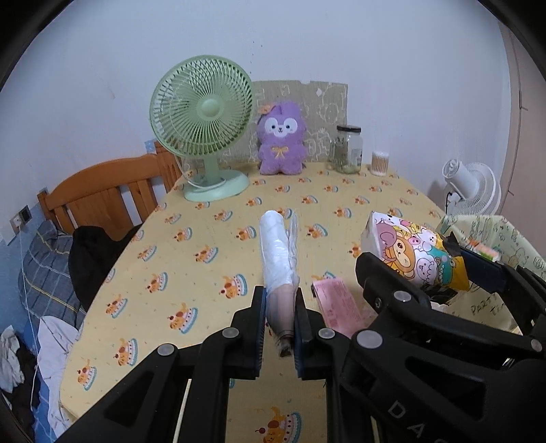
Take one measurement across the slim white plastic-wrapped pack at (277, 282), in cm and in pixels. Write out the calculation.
Physical size: about 2.0 cm
Edges: (264, 284), (299, 281)
Size in the image = sqrt((299 - 264)^2 + (284 - 281)^2) = 35 px
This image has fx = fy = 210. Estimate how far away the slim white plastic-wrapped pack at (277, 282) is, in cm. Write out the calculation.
Depth = focal length * physical size / size in the image = 210 * 2.0 / 35 = 12.0 cm
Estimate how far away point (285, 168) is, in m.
0.560
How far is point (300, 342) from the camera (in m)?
0.074
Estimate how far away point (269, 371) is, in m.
0.171
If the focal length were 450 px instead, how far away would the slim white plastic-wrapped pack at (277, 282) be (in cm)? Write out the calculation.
Depth = focal length * physical size / size in the image = 450 * 2.0 / 35 = 25.7 cm
